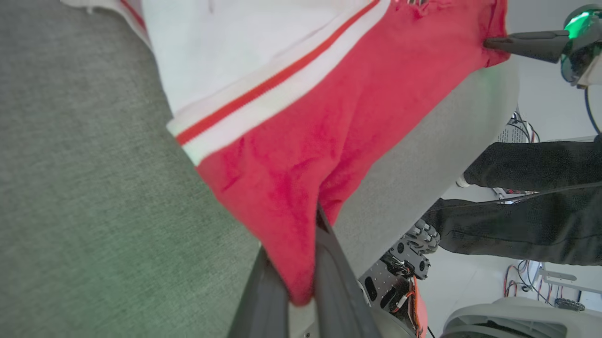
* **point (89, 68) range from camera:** 0.091 meters
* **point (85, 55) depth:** 0.091 meters
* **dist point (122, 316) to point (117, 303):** 0.007 meters
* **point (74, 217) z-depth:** 0.089 meters
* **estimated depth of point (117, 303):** 0.097 meters
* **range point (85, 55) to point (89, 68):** 0.006 meters
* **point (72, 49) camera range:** 0.088 meters
